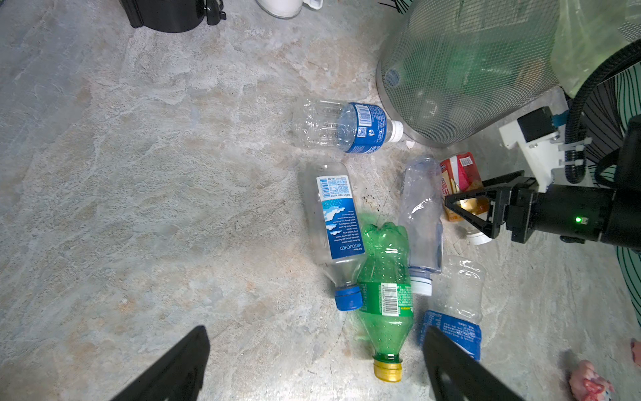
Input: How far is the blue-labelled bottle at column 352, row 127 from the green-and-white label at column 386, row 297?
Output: about 19.6 centimeters
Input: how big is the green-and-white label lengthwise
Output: about 5.4 centimeters
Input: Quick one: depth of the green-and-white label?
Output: about 24.5 centimeters
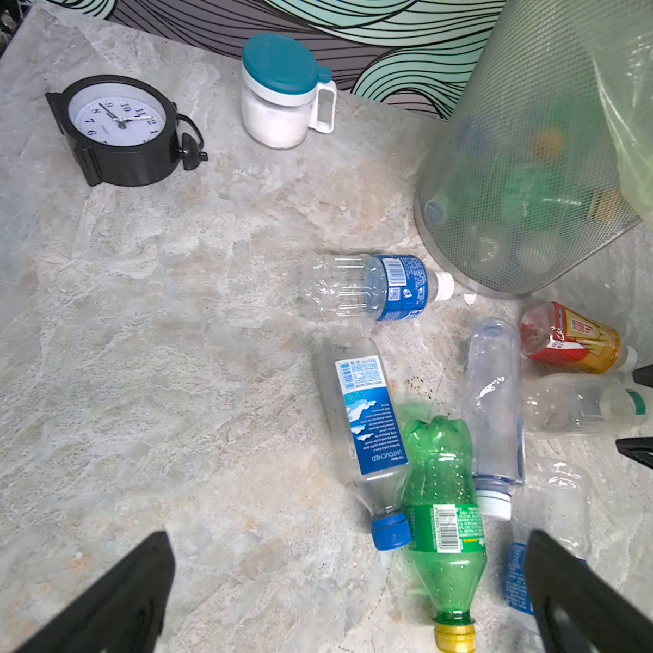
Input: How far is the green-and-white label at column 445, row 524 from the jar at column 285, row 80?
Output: about 43.4 centimeters
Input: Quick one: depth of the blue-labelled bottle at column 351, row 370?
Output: about 31.6 centimeters
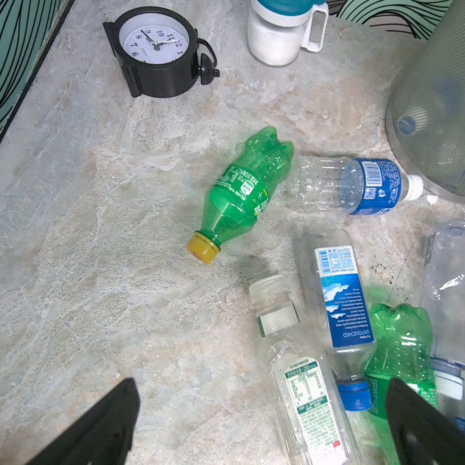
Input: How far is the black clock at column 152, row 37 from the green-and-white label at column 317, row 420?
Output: about 44.2 centimeters
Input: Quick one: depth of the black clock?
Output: about 33.7 centimeters
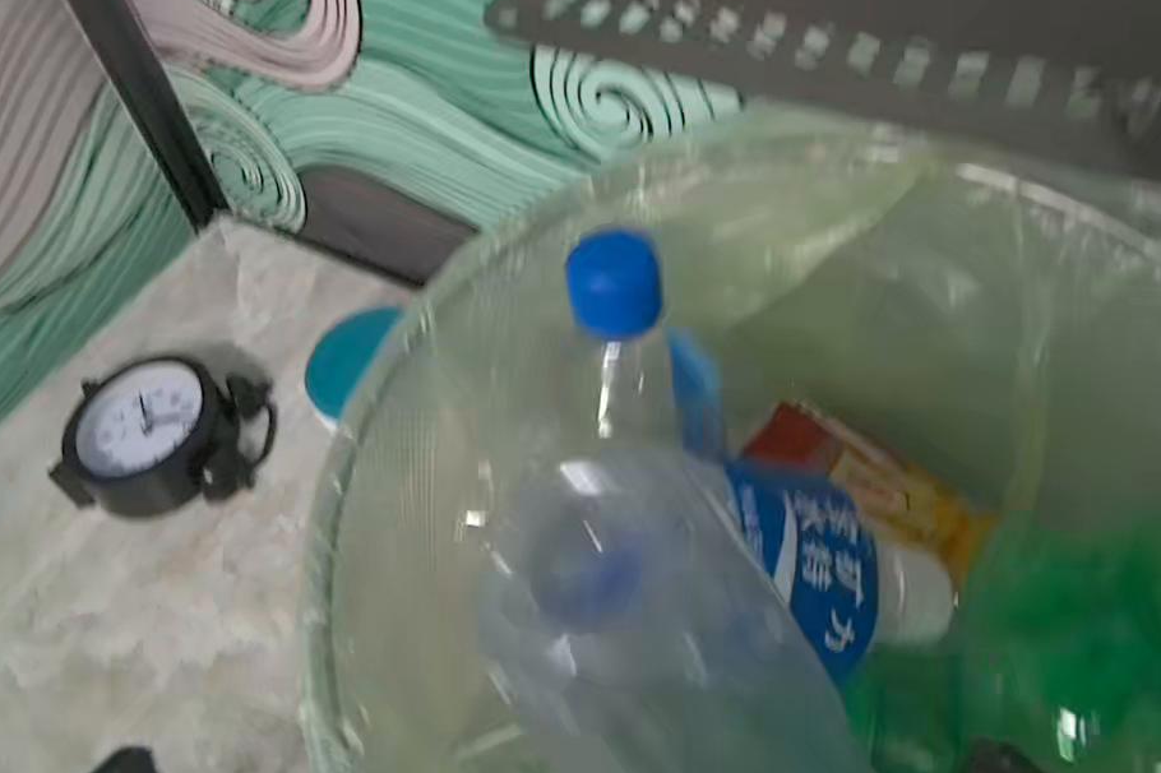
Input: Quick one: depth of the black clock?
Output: about 57.3 centimeters
